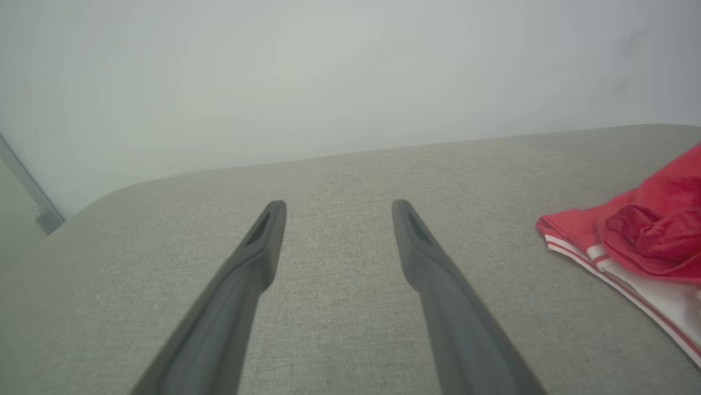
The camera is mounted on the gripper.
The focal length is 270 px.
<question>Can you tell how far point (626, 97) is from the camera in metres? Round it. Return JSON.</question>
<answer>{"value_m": 0.62}</answer>
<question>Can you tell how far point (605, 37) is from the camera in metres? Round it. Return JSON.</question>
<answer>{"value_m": 0.54}</answer>
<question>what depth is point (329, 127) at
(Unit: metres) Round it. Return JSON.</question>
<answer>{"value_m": 0.60}</answer>
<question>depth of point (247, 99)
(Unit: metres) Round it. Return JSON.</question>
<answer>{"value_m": 0.56}</answer>
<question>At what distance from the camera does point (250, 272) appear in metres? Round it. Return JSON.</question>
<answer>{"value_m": 0.08}</answer>
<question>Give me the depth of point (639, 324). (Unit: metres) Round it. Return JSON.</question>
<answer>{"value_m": 0.17}</answer>
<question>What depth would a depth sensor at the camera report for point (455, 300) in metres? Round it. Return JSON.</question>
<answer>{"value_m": 0.06}</answer>
